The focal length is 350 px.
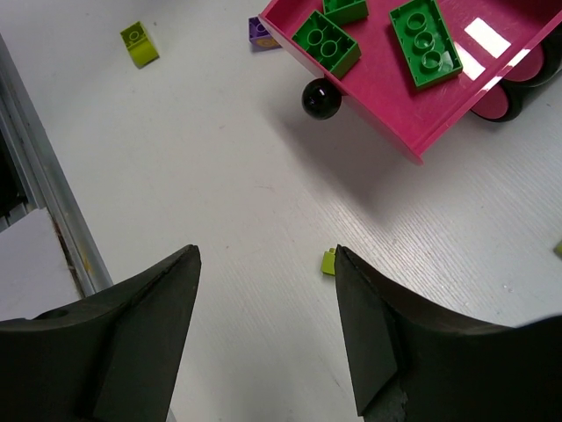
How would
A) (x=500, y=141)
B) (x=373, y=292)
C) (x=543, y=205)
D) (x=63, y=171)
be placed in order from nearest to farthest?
(x=373, y=292) → (x=543, y=205) → (x=500, y=141) → (x=63, y=171)

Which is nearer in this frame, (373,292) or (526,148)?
(373,292)

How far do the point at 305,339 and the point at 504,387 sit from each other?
304 mm

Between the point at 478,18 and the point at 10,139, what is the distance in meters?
0.570

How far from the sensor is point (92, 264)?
40.4cm

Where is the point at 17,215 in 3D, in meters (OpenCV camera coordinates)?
(-0.344, -0.001, 0.442)

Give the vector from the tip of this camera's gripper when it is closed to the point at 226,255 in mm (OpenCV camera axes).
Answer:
(-53, 25, 220)

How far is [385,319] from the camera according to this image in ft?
0.268

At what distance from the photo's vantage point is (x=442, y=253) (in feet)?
1.069

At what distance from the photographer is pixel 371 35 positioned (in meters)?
0.265

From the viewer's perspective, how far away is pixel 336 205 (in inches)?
14.10

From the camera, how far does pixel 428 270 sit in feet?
1.065

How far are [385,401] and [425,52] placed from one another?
23.9 centimetres

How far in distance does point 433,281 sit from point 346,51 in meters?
0.218

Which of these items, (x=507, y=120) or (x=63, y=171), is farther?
(x=63, y=171)

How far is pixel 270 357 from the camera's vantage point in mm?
335

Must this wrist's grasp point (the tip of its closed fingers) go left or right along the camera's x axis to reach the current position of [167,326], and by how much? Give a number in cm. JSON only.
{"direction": "left", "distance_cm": 3.0}

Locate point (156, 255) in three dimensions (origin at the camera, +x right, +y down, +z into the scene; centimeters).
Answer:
(-14.0, 4.4, 38.6)

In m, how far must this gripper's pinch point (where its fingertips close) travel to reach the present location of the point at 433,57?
0.195

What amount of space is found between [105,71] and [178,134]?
16.0cm

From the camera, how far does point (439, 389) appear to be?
59 millimetres

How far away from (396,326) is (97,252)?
411 mm

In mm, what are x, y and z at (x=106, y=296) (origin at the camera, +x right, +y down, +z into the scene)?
(-46, 21, 89)

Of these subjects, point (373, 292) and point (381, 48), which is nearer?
point (373, 292)

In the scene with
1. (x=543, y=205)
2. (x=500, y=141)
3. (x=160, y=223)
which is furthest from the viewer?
(x=160, y=223)

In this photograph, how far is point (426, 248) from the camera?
330 mm

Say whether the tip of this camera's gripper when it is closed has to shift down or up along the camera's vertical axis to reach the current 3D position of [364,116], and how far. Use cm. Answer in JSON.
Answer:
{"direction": "up", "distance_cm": 9.1}
